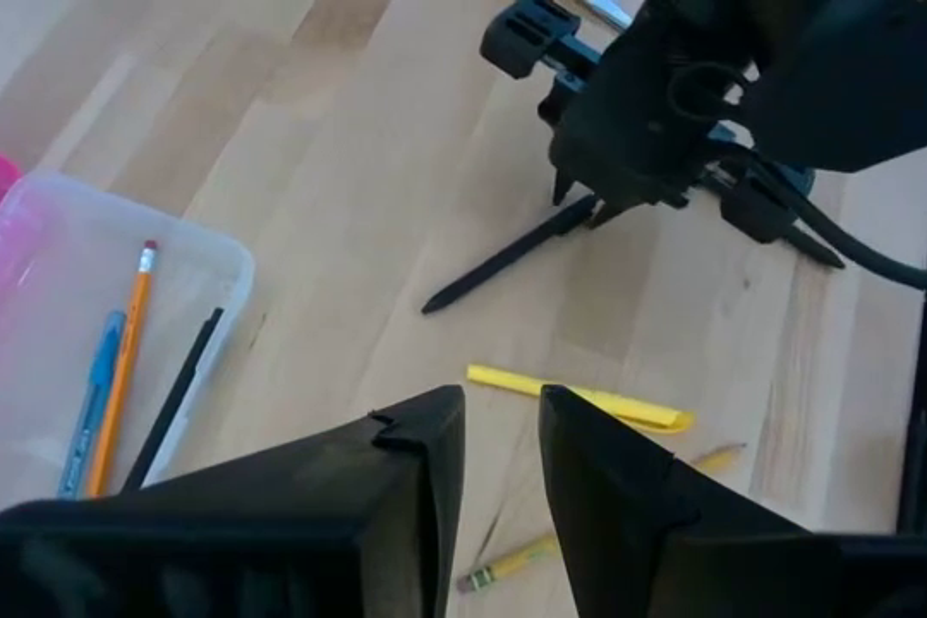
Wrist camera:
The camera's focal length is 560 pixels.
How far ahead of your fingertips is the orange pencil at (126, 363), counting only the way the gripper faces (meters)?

Approx. 0.176 m

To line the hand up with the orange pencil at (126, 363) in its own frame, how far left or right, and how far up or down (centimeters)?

Left: 17.8 cm, down: 7.2 cm

